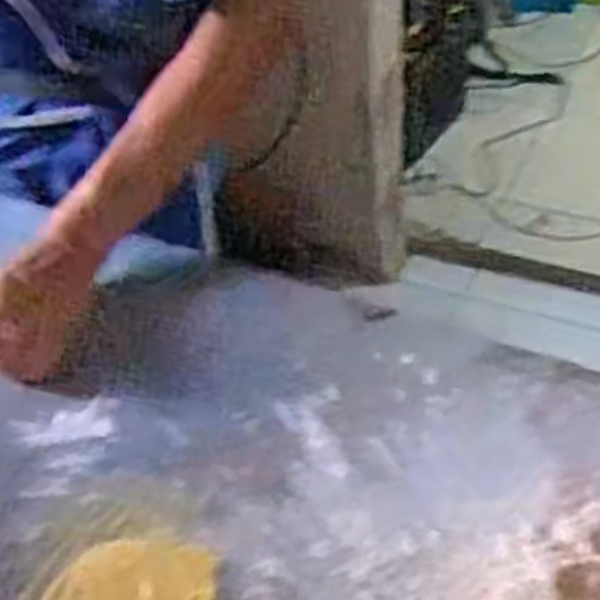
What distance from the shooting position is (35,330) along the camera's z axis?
78.9 centimetres

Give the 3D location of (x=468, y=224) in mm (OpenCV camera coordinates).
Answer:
(375, -169, 2288)

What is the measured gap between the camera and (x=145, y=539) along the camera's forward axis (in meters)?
0.662

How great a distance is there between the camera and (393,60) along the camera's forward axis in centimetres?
201.2

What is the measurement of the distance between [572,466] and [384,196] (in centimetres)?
148.7

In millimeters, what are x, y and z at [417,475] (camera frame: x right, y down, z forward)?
(79, 118, 689)

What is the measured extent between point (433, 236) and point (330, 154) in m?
0.368

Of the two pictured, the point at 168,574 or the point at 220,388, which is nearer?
the point at 168,574

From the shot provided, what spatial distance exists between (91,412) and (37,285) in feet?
0.361

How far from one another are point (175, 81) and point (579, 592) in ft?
1.642

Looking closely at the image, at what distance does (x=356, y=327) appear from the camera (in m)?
0.808

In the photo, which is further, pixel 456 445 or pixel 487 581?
pixel 456 445

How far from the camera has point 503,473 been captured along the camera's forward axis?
27.17 inches

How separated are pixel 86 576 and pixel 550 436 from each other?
32.5cm

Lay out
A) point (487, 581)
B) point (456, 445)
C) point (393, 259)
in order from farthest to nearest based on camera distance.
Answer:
1. point (393, 259)
2. point (456, 445)
3. point (487, 581)

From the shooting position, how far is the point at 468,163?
253.3cm

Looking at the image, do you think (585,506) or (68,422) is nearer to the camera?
(585,506)

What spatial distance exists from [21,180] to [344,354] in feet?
1.350

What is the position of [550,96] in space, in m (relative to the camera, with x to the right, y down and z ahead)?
(0.673, -0.545, 2.762)

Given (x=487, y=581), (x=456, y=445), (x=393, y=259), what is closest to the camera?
(x=487, y=581)

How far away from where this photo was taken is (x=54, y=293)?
807 millimetres

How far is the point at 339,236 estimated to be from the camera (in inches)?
81.82

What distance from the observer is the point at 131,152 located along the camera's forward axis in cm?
83.5
